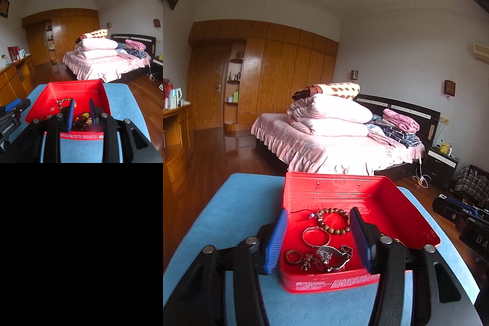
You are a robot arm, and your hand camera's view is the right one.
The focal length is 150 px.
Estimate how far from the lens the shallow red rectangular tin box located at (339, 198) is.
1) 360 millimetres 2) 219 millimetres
1
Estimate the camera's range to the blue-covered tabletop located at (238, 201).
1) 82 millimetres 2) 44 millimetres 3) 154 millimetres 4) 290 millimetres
4
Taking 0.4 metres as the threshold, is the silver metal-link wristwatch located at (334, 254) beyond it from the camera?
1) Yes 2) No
2
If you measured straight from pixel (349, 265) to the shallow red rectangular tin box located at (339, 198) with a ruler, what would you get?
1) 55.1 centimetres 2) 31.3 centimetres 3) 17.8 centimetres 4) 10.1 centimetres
3
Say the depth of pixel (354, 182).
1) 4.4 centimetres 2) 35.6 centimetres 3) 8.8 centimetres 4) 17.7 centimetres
2
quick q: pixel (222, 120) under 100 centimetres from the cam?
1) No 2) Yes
1
